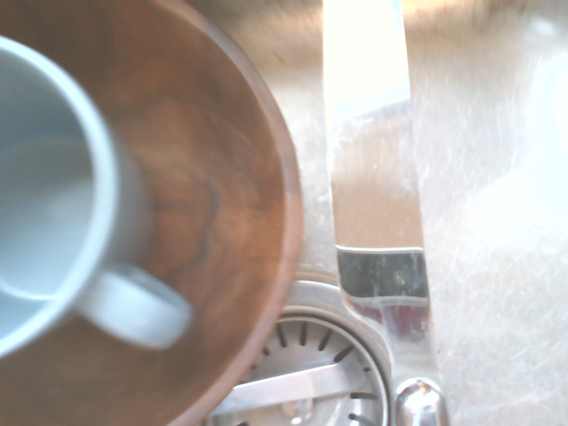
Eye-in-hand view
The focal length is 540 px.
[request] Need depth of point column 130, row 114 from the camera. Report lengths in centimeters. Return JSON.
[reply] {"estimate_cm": 24.4}
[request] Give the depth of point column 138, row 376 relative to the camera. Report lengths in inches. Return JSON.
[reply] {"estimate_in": 9.0}
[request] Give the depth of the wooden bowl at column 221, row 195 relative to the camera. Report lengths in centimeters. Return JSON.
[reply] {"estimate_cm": 24.3}
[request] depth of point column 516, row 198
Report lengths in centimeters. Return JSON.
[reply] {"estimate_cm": 25.7}
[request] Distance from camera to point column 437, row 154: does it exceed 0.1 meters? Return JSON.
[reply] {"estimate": true}
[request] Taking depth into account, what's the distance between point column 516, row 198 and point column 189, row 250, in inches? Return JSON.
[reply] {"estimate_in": 6.1}
